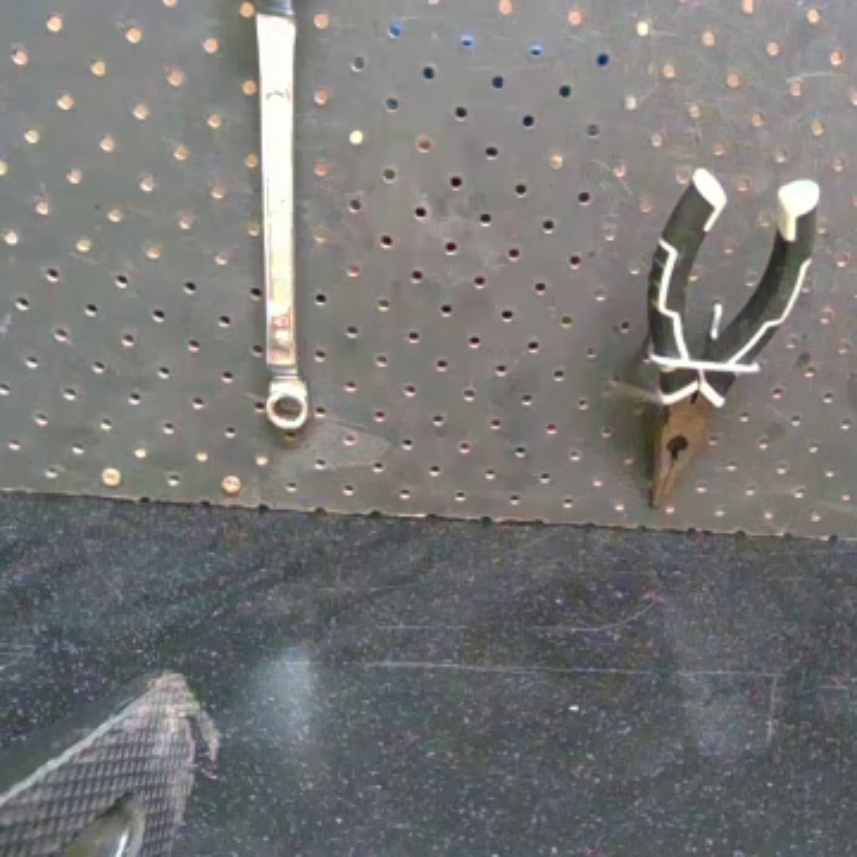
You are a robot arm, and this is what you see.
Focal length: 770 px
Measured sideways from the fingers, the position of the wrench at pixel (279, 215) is 4.6 in to the left.
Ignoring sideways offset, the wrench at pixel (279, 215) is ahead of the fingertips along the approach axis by 8.9 in.
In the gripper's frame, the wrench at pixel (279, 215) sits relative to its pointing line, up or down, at 0.6 in up.
